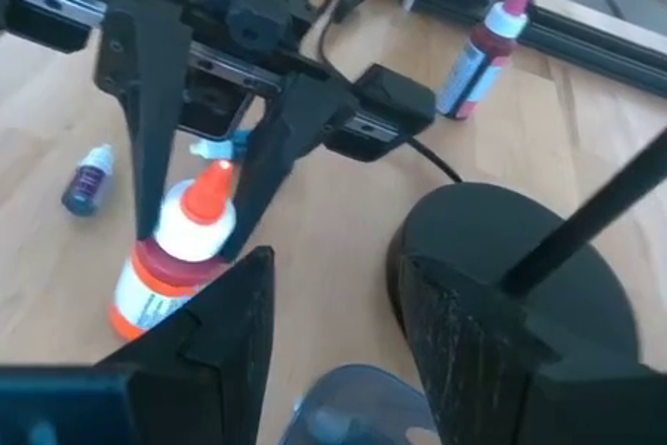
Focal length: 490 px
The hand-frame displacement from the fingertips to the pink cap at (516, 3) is 6 inches to the right, 3 inches up and 11 inches forward.
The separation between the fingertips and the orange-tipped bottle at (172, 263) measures 3 inches.
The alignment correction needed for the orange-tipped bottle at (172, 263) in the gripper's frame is 2 inches to the left and 1 inch down.
